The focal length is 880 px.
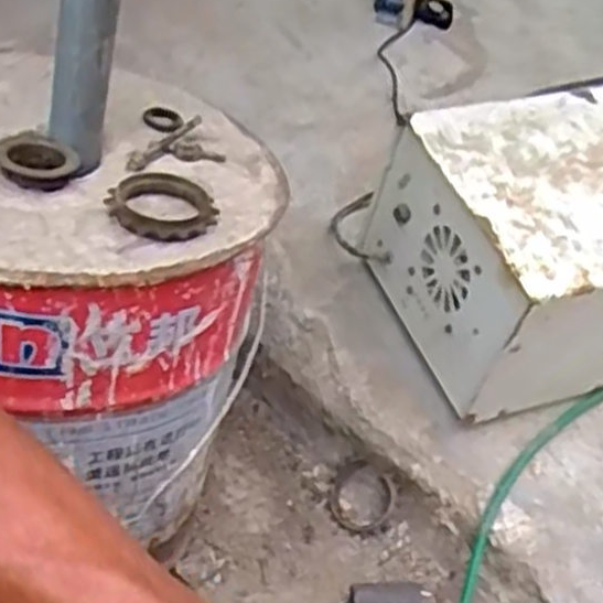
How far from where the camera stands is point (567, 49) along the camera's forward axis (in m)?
1.234

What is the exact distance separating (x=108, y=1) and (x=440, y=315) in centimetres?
39.8

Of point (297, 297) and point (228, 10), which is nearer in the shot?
point (297, 297)

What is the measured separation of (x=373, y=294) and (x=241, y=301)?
311 millimetres

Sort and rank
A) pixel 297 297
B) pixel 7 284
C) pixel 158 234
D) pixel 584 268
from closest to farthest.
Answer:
1. pixel 7 284
2. pixel 158 234
3. pixel 584 268
4. pixel 297 297

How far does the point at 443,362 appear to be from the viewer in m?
0.772

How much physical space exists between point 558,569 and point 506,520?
0.182 feet

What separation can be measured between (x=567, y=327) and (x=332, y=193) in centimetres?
33.5

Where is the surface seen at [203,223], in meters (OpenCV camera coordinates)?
(-0.056, -0.043, 0.505)

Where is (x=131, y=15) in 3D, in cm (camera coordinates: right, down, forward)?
(-18.9, -30.8, 101.9)

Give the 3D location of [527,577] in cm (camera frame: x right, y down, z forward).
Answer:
(18.3, 22.3, 70.2)

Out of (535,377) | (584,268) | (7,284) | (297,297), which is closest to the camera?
(7,284)

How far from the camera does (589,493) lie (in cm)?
75.3

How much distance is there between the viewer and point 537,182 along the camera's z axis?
73.4 cm

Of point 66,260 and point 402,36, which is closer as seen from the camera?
point 66,260

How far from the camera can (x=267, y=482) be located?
799 millimetres

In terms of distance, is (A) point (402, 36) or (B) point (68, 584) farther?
(A) point (402, 36)

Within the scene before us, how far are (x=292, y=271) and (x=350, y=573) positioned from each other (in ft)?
0.974

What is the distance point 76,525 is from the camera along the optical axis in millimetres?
280

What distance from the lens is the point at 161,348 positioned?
1.679ft

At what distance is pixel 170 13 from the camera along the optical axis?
1.055 metres

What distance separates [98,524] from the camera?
285 mm

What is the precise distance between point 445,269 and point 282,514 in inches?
9.97
